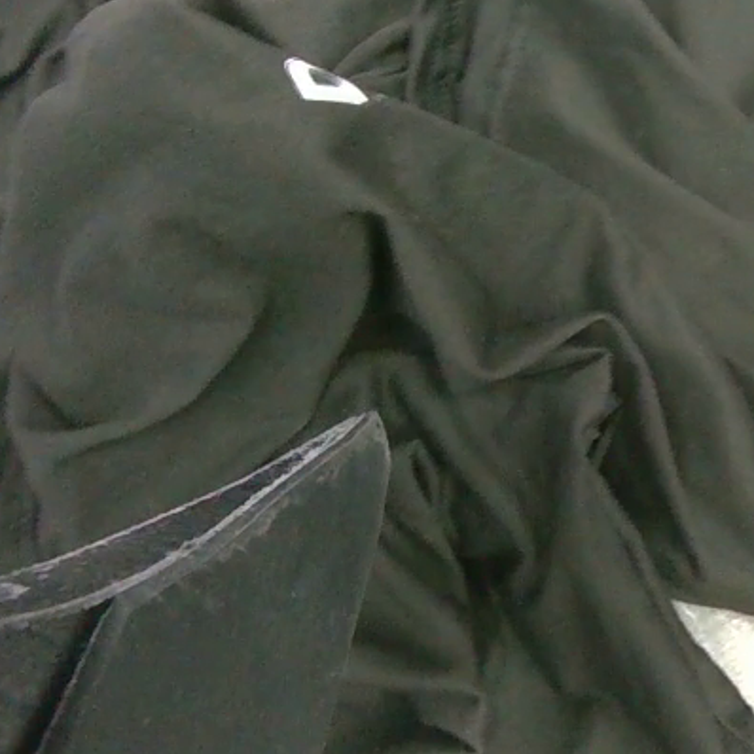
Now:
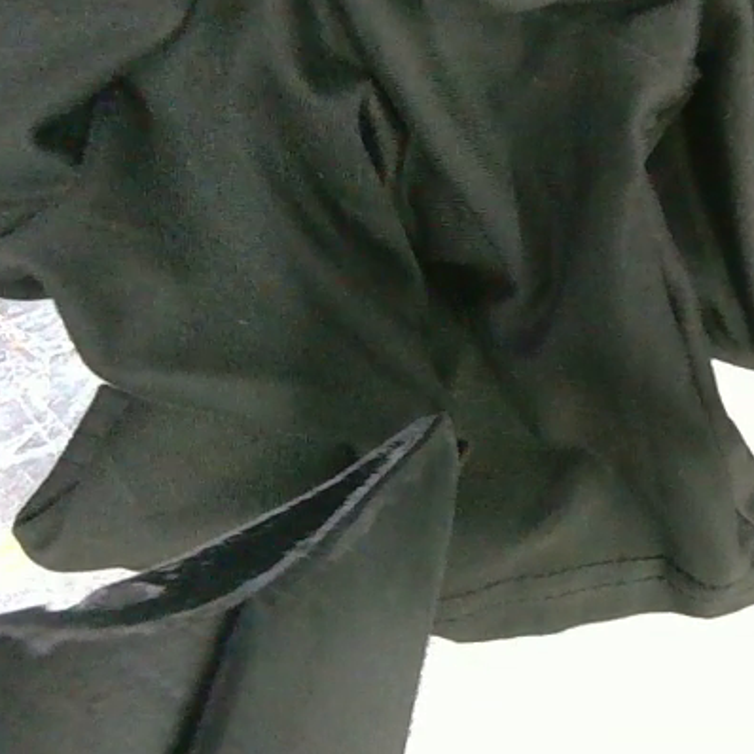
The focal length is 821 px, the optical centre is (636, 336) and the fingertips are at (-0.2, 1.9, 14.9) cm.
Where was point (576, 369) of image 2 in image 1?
[570, 609]
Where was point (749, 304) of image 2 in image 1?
[684, 545]
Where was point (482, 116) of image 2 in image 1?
[489, 447]
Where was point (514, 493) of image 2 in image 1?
[546, 737]
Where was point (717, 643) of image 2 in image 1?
out of view
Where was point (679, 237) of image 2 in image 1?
[628, 507]
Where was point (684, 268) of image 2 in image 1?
[633, 525]
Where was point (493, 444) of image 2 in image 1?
[528, 697]
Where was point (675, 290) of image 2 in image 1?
[627, 539]
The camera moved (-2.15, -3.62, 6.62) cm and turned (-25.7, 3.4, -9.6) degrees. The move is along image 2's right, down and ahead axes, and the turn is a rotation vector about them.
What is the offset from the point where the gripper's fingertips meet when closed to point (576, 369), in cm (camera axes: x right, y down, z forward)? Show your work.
Same point in image 1: (570, 609)
Lens distortion: small
Without the rotation = (570, 609) rotated by (25.7, -3.4, 9.6) degrees = (511, 215)
Shift in y = 215 - 369 = -154 px
Pixels from centre = 215 - 336 = -121 px
Depth = (focal length · move down - pixels from centre · move ahead) / shift = (821 · (-3.62) - (-121) · 6.62) / (-154) = (-2972.02 - (-801.02)) / (-154) = -2171 / (-154) = 14.1 cm
Right of the camera = (x - centre x) · depth / focal length = (576 - 636) · 14.1 / 821 = -1.0 cm
Down from the camera = (y - centre y) · depth / focal length = (369 - 336) · 14.1 / 821 = 0.6 cm
Offset = (right, down, depth) - fingertips = (-1.0, 0.6, 14.1) - (-0.2, 1.9, 14.9) = (-0.8, -1.3, -0.8) cm
Between the fingers? maybe
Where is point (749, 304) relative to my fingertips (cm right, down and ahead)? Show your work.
Same point in image 1: (684, 545)
Lens distortion: small
Without the rotation = (684, 545) rotated by (25.7, -3.4, 9.6) degrees = (630, 173)
Shift in y = 173 - 304 = -131 px
Pixels from centre = 173 - 336 = -163 px
Depth = (focal length · move down - pixels from centre · move ahead) / shift = (821 · (-3.62) - (-163) · 6.62) / (-131) = (-2972.02 - (-1079.06)) / (-131) = -1892.96 / (-131) = 14.5 cm
Right of the camera = (x - centre x) · depth / focal length = (749 - 636) · 14.5 / 821 = 2.0 cm
Down from the camera = (y - centre y) · depth / focal length = (304 - 336) · 14.5 / 821 = -0.6 cm
Offset = (right, down, depth) - fingertips = (2.0, -0.6, 14.5) - (-0.2, 1.9, 14.9) = (2.2, -2.5, -0.4) cm
Between the fingers? no
